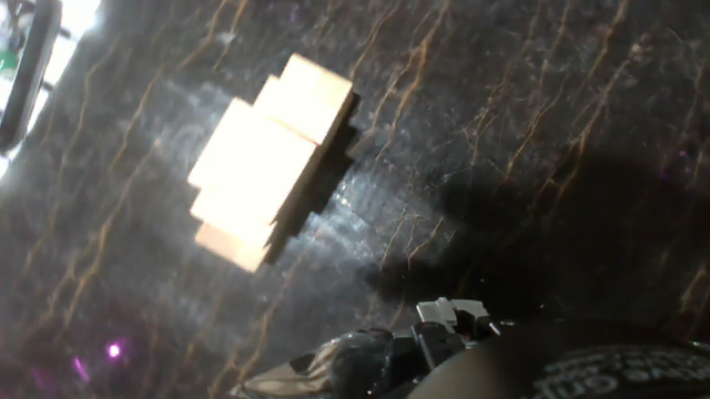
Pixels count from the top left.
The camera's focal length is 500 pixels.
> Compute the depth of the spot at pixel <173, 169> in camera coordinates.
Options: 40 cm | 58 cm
40 cm
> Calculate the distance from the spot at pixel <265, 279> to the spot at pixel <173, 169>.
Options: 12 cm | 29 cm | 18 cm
12 cm
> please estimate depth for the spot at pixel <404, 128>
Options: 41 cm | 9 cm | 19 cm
41 cm
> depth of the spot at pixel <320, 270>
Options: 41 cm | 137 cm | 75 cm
41 cm
